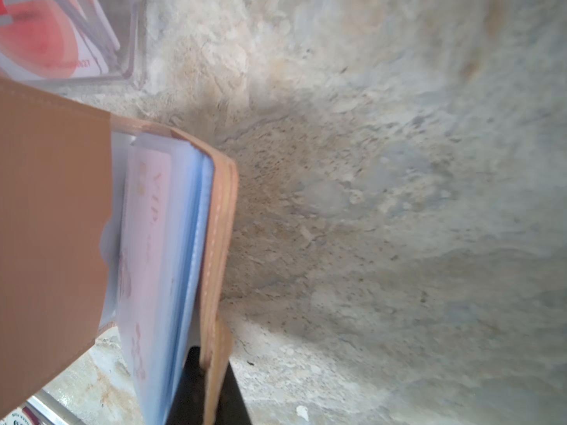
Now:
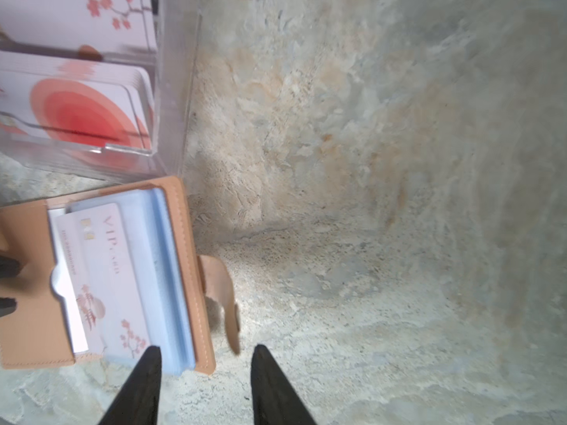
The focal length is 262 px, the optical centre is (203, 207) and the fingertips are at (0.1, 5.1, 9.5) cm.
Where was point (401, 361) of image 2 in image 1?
[502, 318]
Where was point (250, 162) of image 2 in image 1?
[228, 26]
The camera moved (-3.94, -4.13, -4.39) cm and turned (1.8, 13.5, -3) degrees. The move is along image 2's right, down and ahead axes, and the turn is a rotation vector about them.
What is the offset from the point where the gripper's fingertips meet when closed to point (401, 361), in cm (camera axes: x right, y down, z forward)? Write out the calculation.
Same point in image 1: (502, 318)
Lens distortion: small, but non-square pixels can throw off triangulation
Estimated depth ≈ 15.5 cm
Right of the camera ≈ 11.8 cm
Down from the camera ≈ 8.5 cm
From the fingertips = (right, down, depth) − fingertips = (11.8, 8.5, 15.5) − (0.1, 5.1, 9.5) = (11.7, 3.4, 6.0) cm
Between the fingers? no
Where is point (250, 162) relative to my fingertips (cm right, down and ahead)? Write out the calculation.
Same point in image 1: (228, 26)
Lens distortion: small
Without the rotation = (228, 26) rotated by (-1.8, -13.5, 3) degrees = (175, 38)
Shift in y = 38 − 162 = -124 px
Pixels from centre = 38 − 207 = -169 px
Depth = (focal length × move down − pixels from centre × move ahead) / shift = (262 × (-4.13) − (-169) × (-4.39)) / (-124) = (-1082.06 − 741.91) / (-124) = -1823.97 / (-124) = 14.7 cm
Right of the camera ≈ 2.7 cm
Down from the camera ≈ -2.3 cm
From the fingertips = (right, down, depth) − fingertips = (2.7, -2.3, 14.7) − (0.1, 5.1, 9.5) = (2.6, -7.4, 5.2) cm
Between the fingers? no
